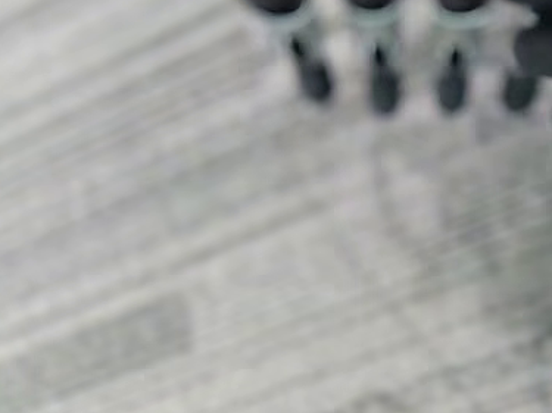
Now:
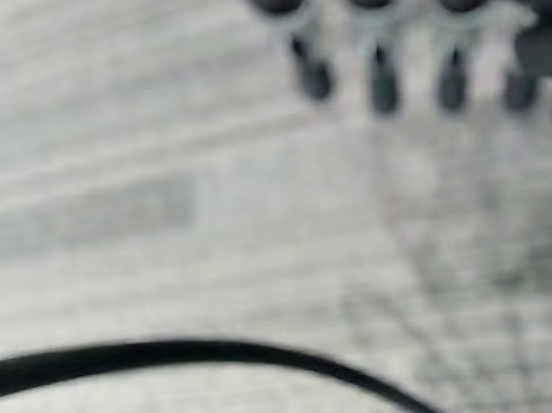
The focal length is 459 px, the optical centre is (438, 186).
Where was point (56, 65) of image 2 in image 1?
[31, 203]
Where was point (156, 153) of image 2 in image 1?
[144, 276]
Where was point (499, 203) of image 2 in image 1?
[503, 269]
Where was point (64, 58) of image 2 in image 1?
[38, 194]
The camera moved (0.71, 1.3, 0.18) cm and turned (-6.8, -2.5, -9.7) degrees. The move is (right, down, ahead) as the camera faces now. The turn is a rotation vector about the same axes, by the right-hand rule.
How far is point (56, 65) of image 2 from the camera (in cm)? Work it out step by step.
In image 1: (31, 203)
Lens distortion: small
Corrected for the turn = (31, 203) rotated by (6.8, 2.5, 9.7) degrees = (68, 83)
Shift in y = 83 - 65 = 18 px
Pixels from centre = 83 - 186 = -103 px
Depth = (focal length * move down - pixels from centre * move ahead) / shift = (459 * 1.3 - (-103) * 0.18) / 18 = (596.7 - (-18.54)) / 18 = 615.24 / 18 = 34.2 cm
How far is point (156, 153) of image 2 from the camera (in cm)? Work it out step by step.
In image 1: (144, 276)
Lens distortion: small
Corrected for the turn = (144, 276) rotated by (6.8, 2.5, 9.7) degrees = (168, 172)
Shift in y = 172 - 153 = 19 px
Pixels from centre = 172 - 186 = -14 px
Depth = (focal length * move down - pixels from centre * move ahead) / shift = (459 * 1.3 - (-14) * 0.18) / 19 = (596.7 - (-2.52)) / 19 = 599.22 / 19 = 31.5 cm
